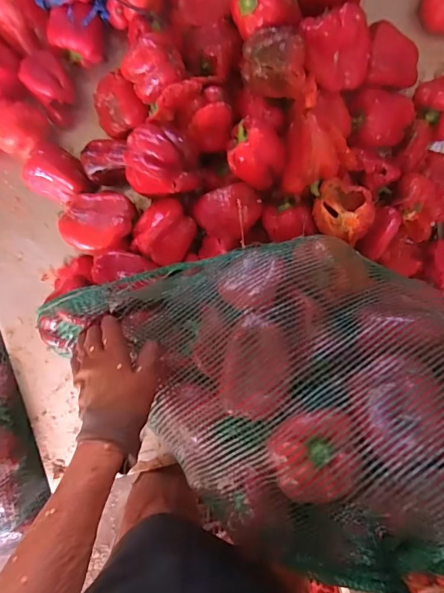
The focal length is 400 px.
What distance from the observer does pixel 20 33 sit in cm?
59.9

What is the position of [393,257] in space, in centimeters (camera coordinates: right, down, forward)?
(27.6, -6.3, 62.4)

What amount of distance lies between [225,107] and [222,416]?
0.403m

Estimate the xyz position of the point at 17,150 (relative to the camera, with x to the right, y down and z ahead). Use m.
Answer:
(-0.313, -0.224, 0.621)

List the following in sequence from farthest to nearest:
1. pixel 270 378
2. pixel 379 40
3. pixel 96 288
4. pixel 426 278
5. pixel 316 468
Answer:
pixel 426 278, pixel 379 40, pixel 96 288, pixel 270 378, pixel 316 468

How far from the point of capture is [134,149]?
20.72 inches

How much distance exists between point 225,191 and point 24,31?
38.7 cm

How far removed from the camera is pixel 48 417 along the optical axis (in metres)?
0.712

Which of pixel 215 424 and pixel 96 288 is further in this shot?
pixel 96 288

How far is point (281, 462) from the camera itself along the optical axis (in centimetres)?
39.2

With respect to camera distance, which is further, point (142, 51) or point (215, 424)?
point (142, 51)

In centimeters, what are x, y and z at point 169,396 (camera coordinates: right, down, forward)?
(-6.2, 11.9, 47.8)

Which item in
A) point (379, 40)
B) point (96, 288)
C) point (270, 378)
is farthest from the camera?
point (379, 40)

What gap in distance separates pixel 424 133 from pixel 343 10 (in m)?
0.215

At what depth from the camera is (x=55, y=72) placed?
591 mm

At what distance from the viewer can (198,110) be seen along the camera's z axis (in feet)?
1.783

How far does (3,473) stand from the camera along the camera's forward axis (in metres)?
0.660

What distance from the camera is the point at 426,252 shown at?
2.084ft

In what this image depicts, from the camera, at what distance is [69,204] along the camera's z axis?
570 mm

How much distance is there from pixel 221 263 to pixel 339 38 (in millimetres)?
348

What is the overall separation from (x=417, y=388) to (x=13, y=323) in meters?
0.620

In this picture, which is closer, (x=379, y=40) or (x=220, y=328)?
(x=220, y=328)

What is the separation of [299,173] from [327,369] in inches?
11.58
